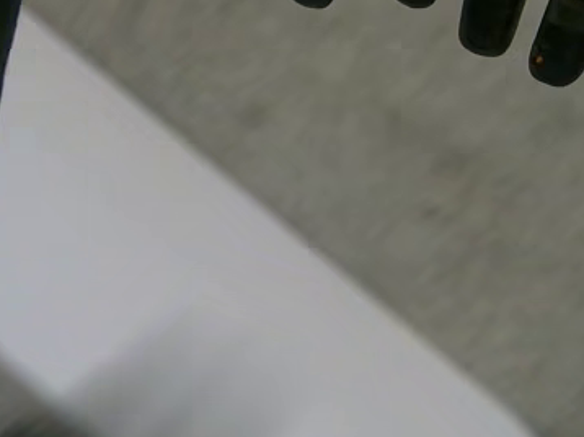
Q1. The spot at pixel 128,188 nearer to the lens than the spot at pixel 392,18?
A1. yes

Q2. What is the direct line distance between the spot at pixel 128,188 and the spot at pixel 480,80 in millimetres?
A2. 336 mm

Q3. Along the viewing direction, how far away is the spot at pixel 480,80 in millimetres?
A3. 602 mm

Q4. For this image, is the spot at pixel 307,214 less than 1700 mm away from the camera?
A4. yes

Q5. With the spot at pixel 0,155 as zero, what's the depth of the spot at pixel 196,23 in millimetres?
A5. 223 mm

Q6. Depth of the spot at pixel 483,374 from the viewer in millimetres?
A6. 665 mm

